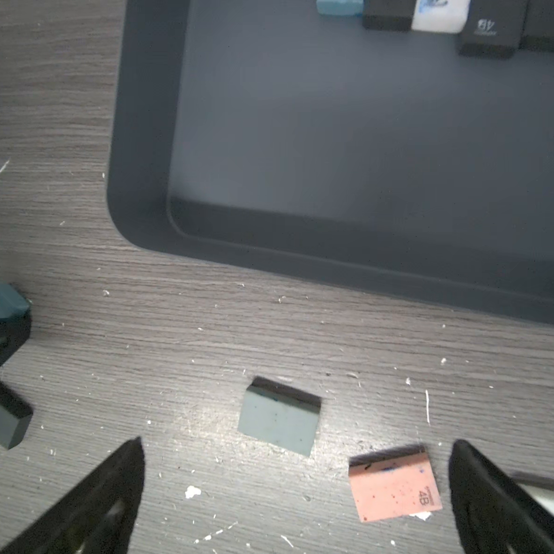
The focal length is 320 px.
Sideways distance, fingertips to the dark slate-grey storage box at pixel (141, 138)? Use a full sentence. The sideways correction needed to align the end effector with the dark slate-grey storage box at pixel (141, 138) is 8.6 centimeters to the left.
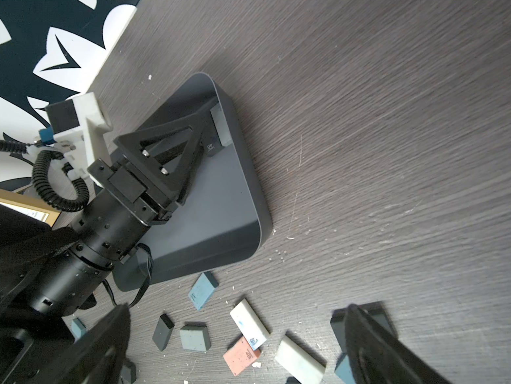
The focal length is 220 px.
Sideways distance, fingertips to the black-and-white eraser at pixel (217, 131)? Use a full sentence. The sideways correction needed to align the end effector with the black-and-white eraser at pixel (217, 131) is 3.0 centimeters to the left.
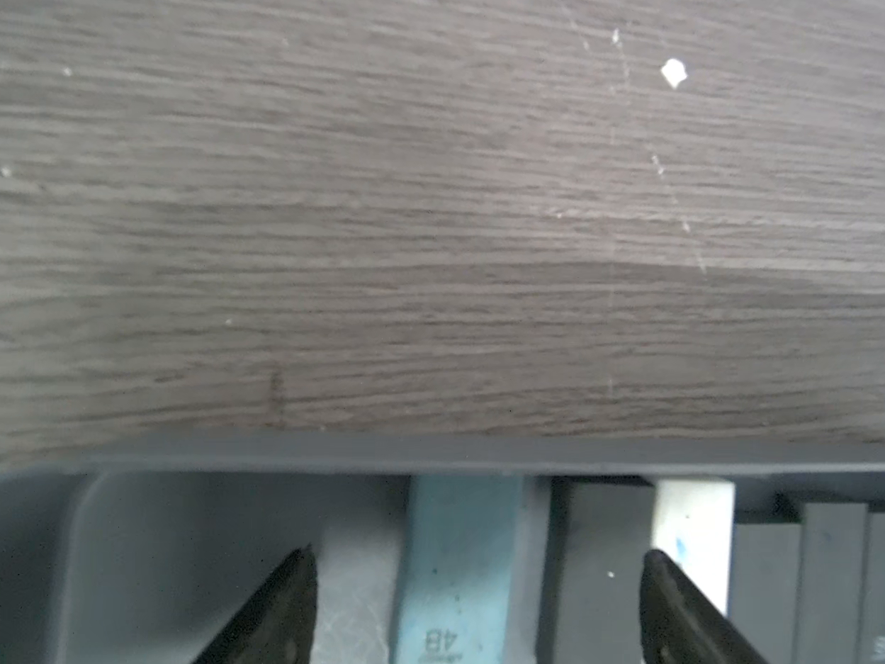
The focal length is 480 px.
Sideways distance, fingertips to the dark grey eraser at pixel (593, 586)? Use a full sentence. The sideways correction needed to align the end effector with the dark grey eraser at pixel (593, 586) is 2.5 centimeters to the right.
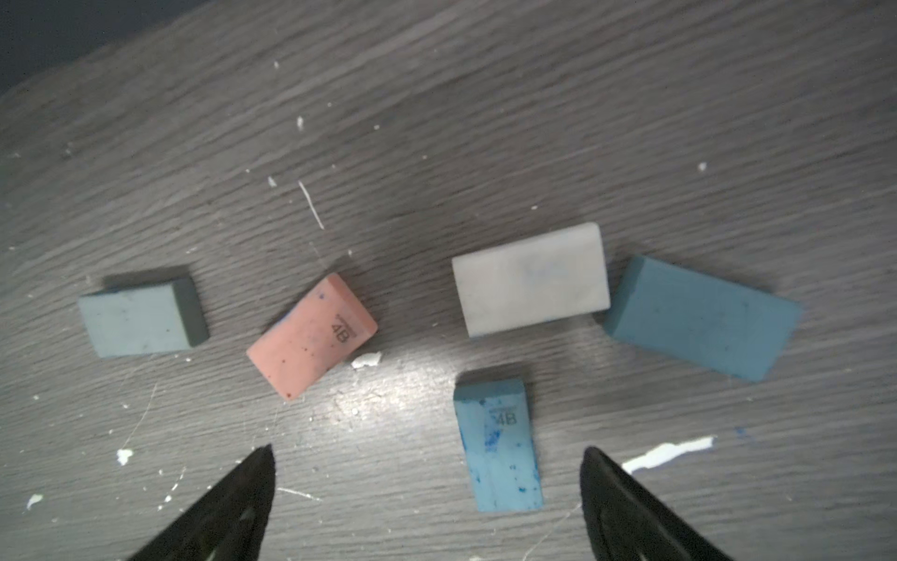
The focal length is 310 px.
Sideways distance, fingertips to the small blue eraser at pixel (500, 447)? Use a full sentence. The sideways correction needed to align the end effector with the small blue eraser at pixel (500, 447) is 2.3 centimeters to the right.
